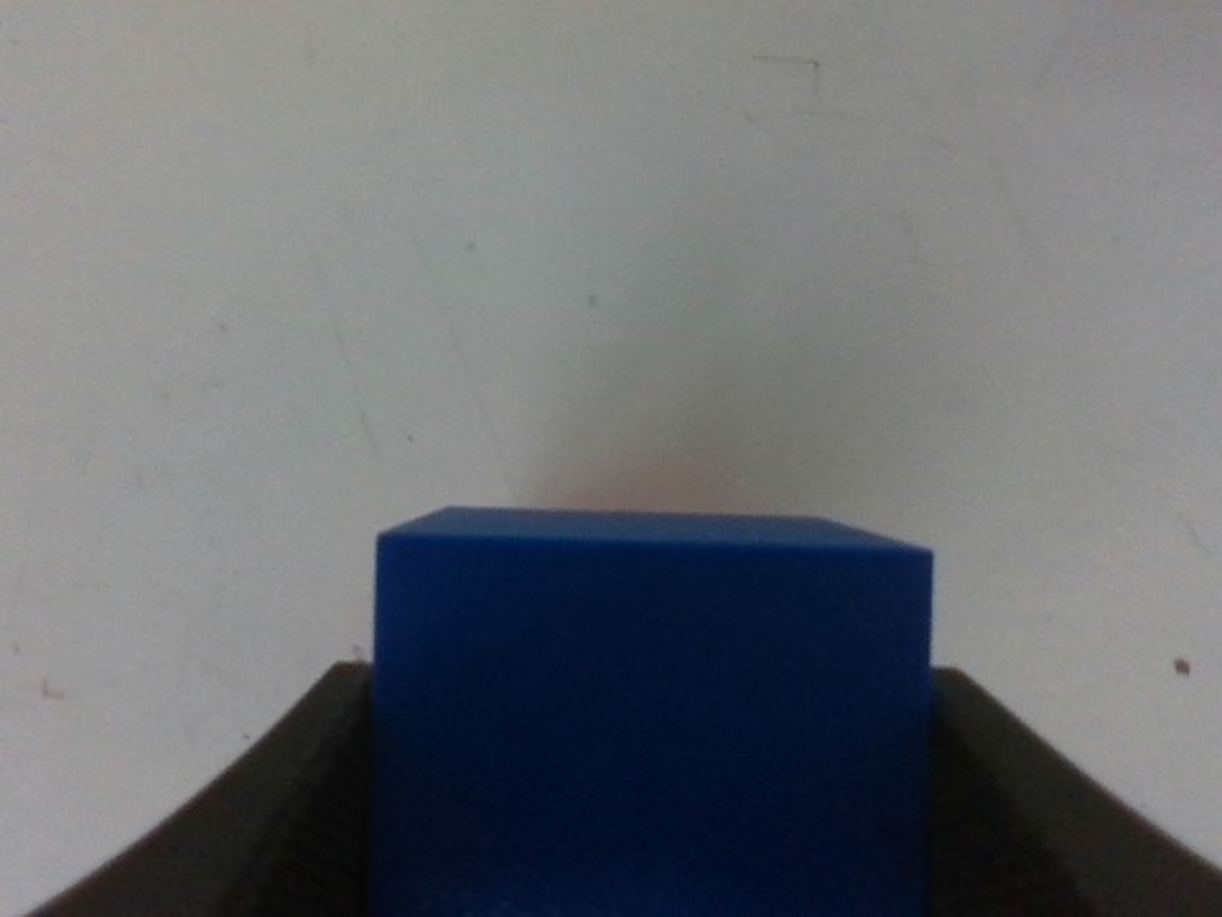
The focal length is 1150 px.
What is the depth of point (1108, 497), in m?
0.261
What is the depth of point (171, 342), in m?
0.259
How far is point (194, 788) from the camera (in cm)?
25.2
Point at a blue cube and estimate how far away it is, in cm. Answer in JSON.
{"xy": [653, 673], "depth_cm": 11.6}
